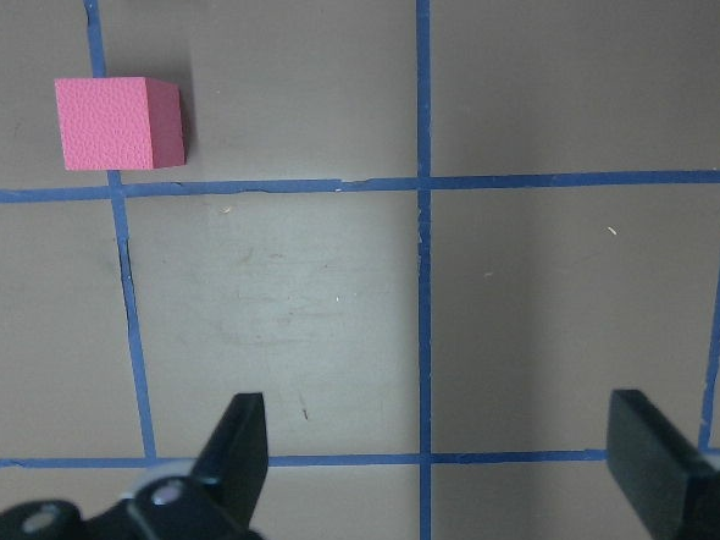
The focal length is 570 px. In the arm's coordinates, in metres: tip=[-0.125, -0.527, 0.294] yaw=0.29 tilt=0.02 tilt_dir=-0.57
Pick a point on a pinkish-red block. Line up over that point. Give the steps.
Pinkish-red block: pixel (121, 124)
Spot straight below the gripper: (414, 229)
Error right in the image ≈ -0.193 m
Error up in the image ≈ 0.084 m
Image right, in the arm's axes = (cos(yaw), sin(yaw)) = (cos(0.29), sin(0.29)) = (0.958, 0.286)
Image up, in the arm's axes = (-sin(yaw), cos(yaw)) = (-0.286, 0.958)
Move = error right × image right + error up × image up = -0.193 × (0.958, 0.286) + 0.084 × (-0.286, 0.958) = (-0.209, 0.025) m
Target = tip + move = (-0.125, -0.527) + (-0.209, 0.025) = (-0.334, -0.502) m
Length of the move = √((-0.209)² + 0.025²) = 0.210 m
Already lined up (within 0.02 m)? 0.210 ≥ 0.02, so no
